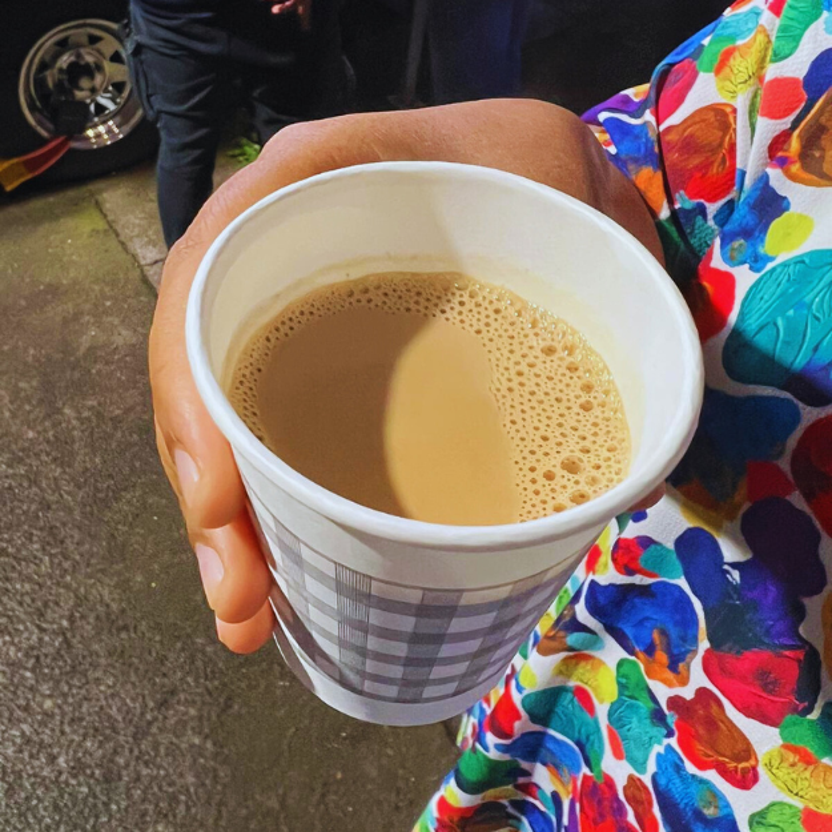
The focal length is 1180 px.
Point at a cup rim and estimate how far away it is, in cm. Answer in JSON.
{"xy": [425, 529], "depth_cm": 16.9}
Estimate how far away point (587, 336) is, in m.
0.225
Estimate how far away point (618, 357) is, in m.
0.218
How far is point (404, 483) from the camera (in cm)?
20.7
